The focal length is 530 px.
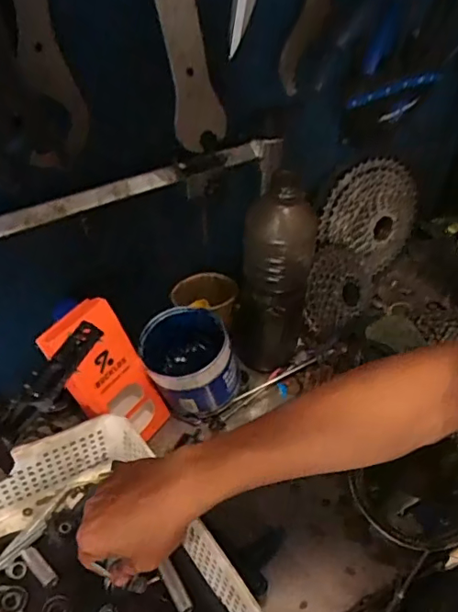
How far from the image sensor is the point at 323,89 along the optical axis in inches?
22.81

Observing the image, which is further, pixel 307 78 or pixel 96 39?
pixel 307 78

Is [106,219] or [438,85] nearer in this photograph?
[106,219]

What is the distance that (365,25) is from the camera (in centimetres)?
59.8

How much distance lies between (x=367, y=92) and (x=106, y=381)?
0.413 metres

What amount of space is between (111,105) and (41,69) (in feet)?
0.216

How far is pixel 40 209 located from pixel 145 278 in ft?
0.467

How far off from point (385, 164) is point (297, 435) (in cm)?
45.8

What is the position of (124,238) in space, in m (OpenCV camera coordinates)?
(-0.108, -0.066, 0.572)

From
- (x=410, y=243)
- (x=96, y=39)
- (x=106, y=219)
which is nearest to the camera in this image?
(x=96, y=39)

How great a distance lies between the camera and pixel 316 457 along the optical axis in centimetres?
40.8

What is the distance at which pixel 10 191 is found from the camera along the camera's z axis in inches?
19.16

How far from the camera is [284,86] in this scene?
58.9 cm

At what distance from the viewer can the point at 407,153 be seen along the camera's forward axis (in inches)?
28.38

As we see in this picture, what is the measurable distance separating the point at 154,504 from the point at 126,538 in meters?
0.036

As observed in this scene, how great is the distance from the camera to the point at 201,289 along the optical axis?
696 millimetres

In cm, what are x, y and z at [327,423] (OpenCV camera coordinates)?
(7.8, 9.3, 40.4)

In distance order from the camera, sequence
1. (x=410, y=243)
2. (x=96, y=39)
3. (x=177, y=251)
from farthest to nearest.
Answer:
(x=410, y=243)
(x=177, y=251)
(x=96, y=39)

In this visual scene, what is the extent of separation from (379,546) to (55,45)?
0.550m

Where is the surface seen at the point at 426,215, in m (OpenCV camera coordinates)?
(0.305, -0.134, 0.838)

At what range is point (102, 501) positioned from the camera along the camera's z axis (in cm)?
41.1

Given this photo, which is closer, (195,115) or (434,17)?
(195,115)

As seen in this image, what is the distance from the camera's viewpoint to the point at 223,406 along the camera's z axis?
638 mm
